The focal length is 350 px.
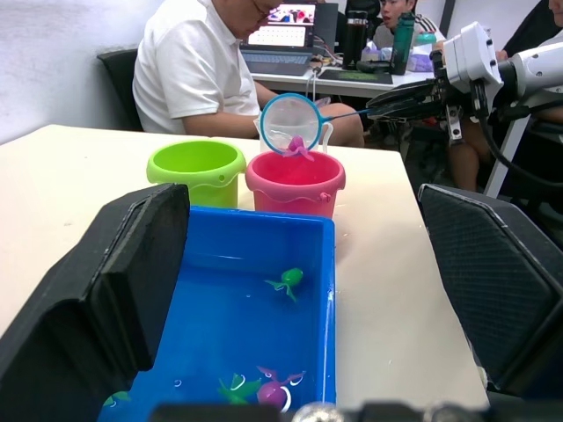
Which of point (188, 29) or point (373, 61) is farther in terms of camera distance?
point (373, 61)

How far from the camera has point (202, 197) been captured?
1.257 feet

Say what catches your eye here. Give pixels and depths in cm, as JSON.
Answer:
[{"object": "tub", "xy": [312, 232], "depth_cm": 32.1}]

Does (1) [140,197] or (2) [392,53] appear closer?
(1) [140,197]

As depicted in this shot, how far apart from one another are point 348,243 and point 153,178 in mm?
243

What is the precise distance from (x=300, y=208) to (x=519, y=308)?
304 mm

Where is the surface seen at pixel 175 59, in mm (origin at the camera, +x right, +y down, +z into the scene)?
(-262, -374, 856)

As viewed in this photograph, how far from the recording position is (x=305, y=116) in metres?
0.422

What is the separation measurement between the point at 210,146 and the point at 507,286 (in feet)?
1.379

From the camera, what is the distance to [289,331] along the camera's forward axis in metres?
0.298

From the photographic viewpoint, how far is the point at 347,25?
52.63 inches

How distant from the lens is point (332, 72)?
1318mm

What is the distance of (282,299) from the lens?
0.332 meters

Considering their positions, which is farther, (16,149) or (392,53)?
(392,53)

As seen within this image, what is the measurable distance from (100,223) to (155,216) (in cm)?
1.0

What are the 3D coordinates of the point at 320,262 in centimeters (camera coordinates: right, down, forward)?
(3.3, 4.4, 29.3)

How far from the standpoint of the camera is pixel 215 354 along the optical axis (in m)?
0.278

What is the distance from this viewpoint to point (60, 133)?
74.2 centimetres
